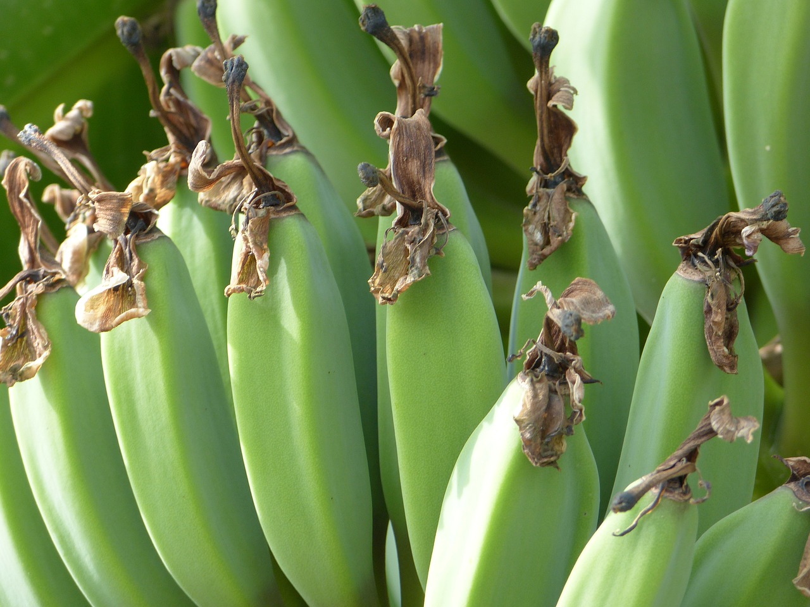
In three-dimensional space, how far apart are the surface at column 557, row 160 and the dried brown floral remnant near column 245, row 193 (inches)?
About 3.5 inches.
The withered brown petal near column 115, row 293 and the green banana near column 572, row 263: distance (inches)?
About 5.0 inches.
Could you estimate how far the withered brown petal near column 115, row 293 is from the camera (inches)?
About 12.4 inches.
